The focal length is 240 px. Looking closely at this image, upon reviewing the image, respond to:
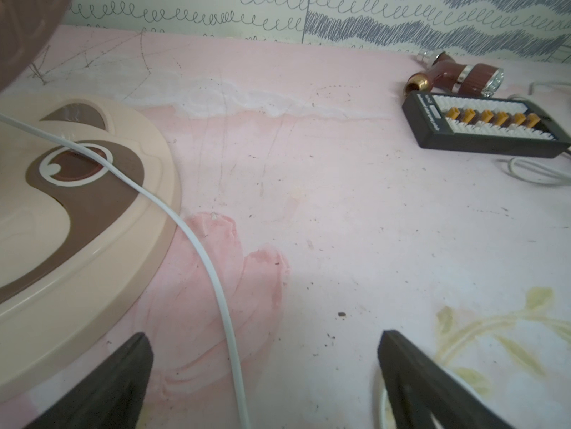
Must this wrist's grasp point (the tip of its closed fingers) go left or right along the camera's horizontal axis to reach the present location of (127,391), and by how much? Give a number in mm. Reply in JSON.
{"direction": "left", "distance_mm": 45}

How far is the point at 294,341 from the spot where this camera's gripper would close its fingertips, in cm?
5.3

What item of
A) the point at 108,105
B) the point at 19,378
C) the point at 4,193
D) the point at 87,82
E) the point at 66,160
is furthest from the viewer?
the point at 87,82

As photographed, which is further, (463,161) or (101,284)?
(463,161)

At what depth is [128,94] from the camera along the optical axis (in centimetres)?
23.8

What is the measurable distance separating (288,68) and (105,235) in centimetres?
27.8

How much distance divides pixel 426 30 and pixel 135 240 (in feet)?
1.565

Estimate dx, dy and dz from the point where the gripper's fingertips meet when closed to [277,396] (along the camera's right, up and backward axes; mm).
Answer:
(3, -40, -32)

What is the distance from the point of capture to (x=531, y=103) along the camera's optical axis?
0.942 ft

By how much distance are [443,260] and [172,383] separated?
19.2 cm

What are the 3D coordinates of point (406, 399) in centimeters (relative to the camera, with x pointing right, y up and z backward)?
(4.1, -5.9, -8.7)

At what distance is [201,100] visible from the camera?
248 millimetres

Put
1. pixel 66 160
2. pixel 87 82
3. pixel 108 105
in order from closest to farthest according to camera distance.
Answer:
pixel 66 160 < pixel 108 105 < pixel 87 82

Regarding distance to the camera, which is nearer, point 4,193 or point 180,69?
point 4,193

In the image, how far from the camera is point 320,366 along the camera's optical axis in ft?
0.452

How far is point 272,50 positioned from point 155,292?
32.1 centimetres

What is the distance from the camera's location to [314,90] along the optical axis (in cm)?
28.5

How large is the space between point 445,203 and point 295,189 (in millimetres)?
130

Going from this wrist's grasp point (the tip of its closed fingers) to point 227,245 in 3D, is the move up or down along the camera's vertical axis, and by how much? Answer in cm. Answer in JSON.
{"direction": "up", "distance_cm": 2.8}

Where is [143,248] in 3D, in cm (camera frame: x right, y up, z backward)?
(-8.5, -1.9, -13.7)

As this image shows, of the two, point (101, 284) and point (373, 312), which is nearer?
point (101, 284)

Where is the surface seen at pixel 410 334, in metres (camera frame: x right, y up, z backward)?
(0.075, -0.068, -0.155)

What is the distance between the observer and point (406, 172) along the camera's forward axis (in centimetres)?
23.1

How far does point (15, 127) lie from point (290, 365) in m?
0.229

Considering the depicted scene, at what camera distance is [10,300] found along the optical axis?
0.106 m

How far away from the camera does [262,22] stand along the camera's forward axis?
348 millimetres

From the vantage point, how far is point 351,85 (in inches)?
11.80
